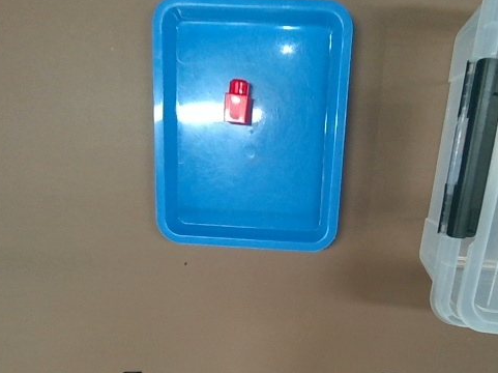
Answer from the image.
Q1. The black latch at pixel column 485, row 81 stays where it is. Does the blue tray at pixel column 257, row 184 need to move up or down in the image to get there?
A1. Up

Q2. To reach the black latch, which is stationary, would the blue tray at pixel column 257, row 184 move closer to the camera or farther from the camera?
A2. Closer

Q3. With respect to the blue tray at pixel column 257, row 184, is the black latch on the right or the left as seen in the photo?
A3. Right

